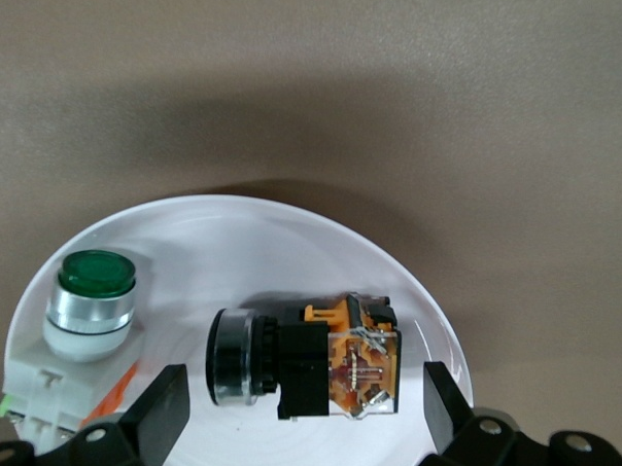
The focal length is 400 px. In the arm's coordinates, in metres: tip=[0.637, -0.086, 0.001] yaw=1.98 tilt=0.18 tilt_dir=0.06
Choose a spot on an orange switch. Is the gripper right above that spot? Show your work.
Orange switch: pixel (304, 362)
Going straight down, the gripper lands at: (305, 369)
Error right in the image ≈ 0.002 m
Error up in the image ≈ 0.017 m
Image right, in the arm's axes = (cos(yaw), sin(yaw)) = (cos(1.98), sin(1.98)) = (-0.398, 0.917)
Image up, in the arm's axes = (-sin(yaw), cos(yaw)) = (-0.917, -0.398)
Move = error right · image right + error up · image up = 0.002 · (-0.398, 0.917) + 0.017 · (-0.917, -0.398) = (-0.016, -0.005) m
New position = tip + move = (0.637, -0.086) + (-0.016, -0.005) = (0.621, -0.091) m
Length of the move = √((-0.016)² + (-0.005)²) = 0.017 m
Lined up (within 0.02 m)? 0.017 < 0.02, so yes
